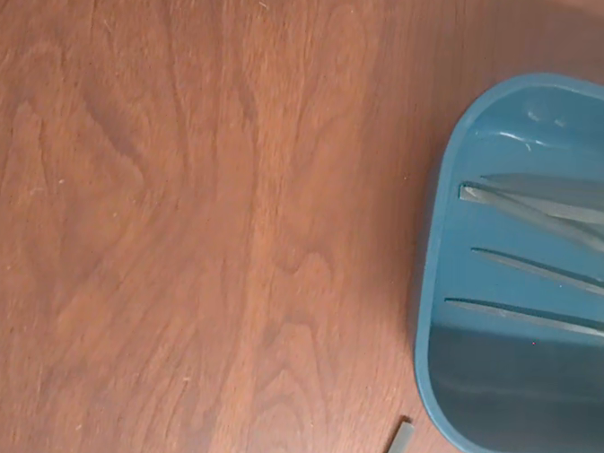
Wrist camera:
Looking through the camera, point x=313, y=259 is about 31.4 cm away.
The distance from the camera to point x=94, y=205 comes out to 30.9 cm.
In this image, the depth of point x=494, y=12 is roughly 31.6 cm.
